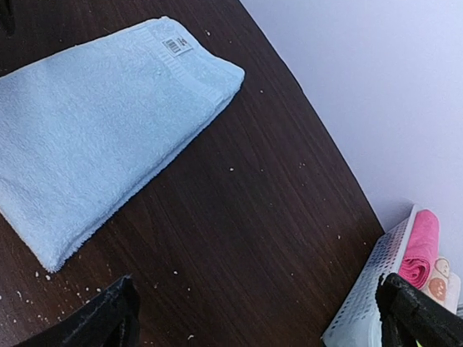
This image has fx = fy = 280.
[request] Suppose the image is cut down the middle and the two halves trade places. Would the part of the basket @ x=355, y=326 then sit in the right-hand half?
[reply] No.
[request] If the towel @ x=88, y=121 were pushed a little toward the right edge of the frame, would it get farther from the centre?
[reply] No.
